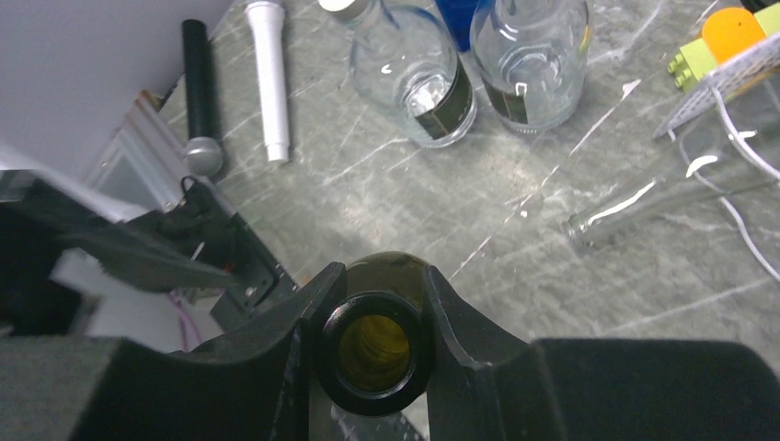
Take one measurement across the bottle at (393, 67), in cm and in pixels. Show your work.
Actual span ≈ 8.8 cm
Edges: (354, 86), (451, 41)
Apparent span = √((451 - 354)² + (86 - 41)²) = 107 px
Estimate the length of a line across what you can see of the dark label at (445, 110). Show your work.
Actual span ≈ 6.3 cm
Edges: (429, 133), (468, 79)
Apparent span = √((468 - 429)² + (133 - 79)²) = 67 px
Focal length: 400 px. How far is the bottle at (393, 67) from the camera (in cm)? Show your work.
Distance = focal length × actual span / apparent span = 400 × 8.8 / 107 = 32.9 cm
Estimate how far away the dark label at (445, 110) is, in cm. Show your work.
Distance = focal length × actual span / apparent span = 400 × 6.3 / 67 = 37.6 cm
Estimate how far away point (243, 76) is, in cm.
56.9
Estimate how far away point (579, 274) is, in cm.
40.0
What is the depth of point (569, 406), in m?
0.030
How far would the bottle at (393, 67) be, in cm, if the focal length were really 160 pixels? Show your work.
Distance = focal length × actual span / apparent span = 160 × 8.8 / 107 = 13.2 cm
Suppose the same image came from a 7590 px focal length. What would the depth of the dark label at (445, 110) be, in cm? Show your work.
Distance = focal length × actual span / apparent span = 7590 × 6.3 / 67 = 713.7 cm
